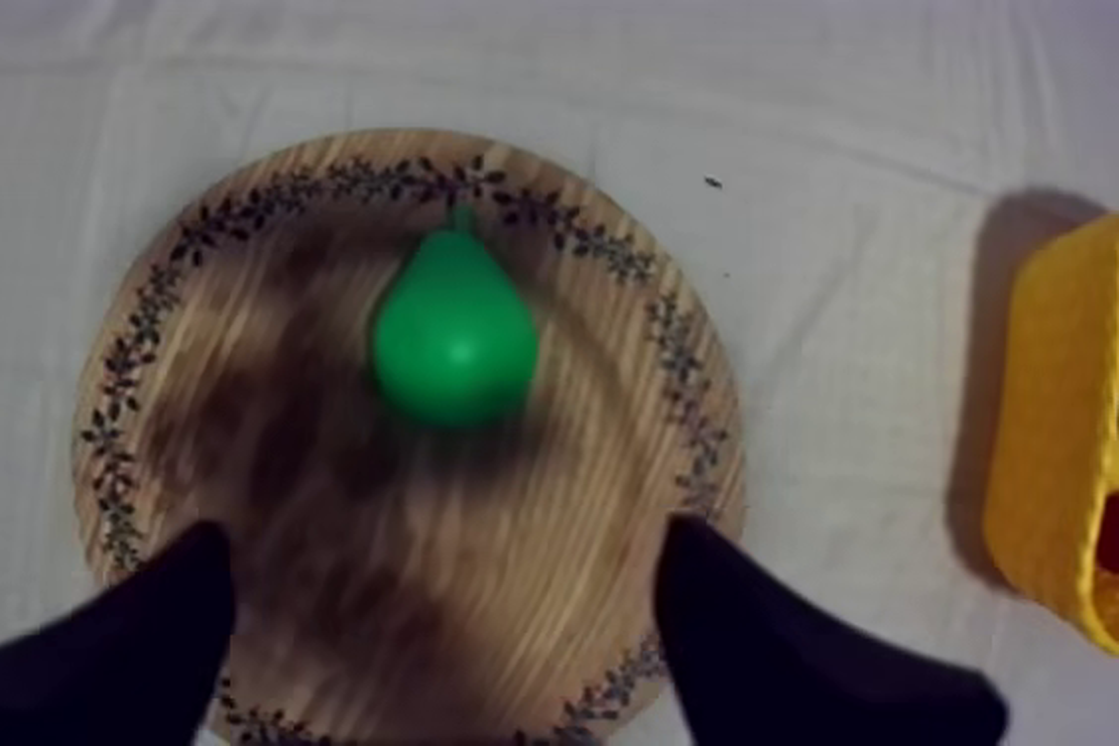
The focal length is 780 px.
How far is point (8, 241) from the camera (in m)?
0.33
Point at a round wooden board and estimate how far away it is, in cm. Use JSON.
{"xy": [284, 497], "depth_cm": 33.3}
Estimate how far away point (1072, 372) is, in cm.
26.5
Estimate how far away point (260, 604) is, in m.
0.33
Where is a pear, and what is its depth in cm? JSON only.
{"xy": [453, 342], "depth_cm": 27.4}
